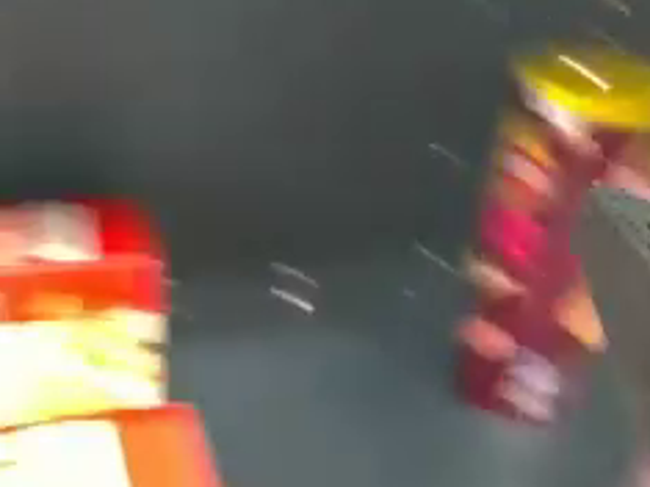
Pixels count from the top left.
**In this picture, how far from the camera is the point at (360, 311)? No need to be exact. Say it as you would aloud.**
Sixty-four centimetres.

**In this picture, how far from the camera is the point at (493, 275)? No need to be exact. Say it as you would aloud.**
Fifty-four centimetres.

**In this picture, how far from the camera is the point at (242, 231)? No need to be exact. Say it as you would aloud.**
Fifty-eight centimetres.

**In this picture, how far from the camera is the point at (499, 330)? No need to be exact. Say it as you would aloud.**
Fifty-five centimetres.

